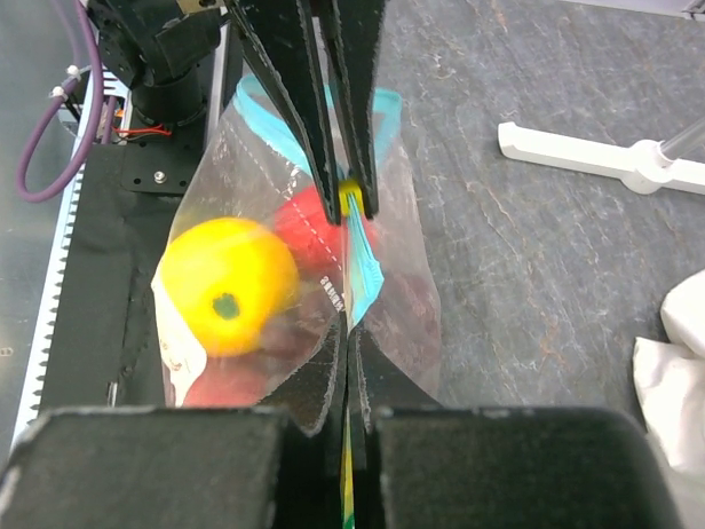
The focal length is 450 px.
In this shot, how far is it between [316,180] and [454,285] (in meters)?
0.304

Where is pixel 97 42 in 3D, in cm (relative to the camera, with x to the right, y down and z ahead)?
(-19.1, -16.6, 33.4)

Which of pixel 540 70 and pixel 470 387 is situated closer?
pixel 470 387

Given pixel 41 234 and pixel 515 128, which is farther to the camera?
pixel 515 128

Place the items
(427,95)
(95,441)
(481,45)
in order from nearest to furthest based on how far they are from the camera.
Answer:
(95,441)
(427,95)
(481,45)

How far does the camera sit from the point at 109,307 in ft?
1.213

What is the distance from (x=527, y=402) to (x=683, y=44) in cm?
57.6

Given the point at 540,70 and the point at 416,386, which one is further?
the point at 540,70

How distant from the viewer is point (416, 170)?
47.2 cm

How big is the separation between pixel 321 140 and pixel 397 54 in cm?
44.2

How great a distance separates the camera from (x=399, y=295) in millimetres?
416

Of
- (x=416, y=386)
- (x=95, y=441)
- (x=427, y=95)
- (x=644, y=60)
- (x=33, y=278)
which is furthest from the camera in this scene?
(x=644, y=60)

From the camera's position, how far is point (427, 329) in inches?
16.20

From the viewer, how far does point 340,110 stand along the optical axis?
5.49 inches

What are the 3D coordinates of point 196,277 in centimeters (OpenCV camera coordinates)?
(-7.6, 0.6, 21.9)

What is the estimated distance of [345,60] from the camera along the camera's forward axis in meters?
0.127

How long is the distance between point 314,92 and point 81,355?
1.068 feet

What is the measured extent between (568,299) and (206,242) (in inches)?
14.52

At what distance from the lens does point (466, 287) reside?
43.3 centimetres

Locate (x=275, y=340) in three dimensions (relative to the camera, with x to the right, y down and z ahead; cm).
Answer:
(-3.8, 3.8, 22.2)

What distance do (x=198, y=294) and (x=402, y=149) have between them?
30.7 centimetres

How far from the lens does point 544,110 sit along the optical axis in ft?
1.752

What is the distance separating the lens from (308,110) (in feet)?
0.441
